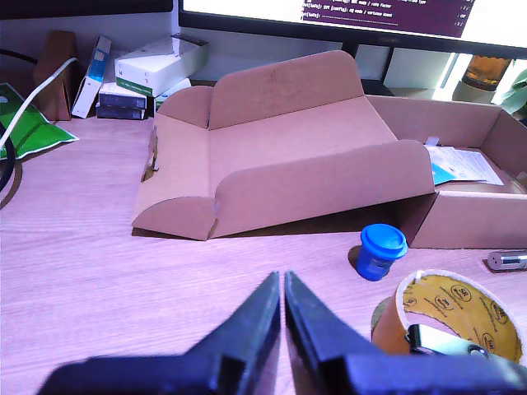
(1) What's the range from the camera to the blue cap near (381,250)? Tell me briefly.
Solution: The blue cap near (381,250) sits 29.5 cm from the camera.
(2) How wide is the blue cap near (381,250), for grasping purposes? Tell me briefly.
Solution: The blue cap near (381,250) has a width of 3.7 cm.
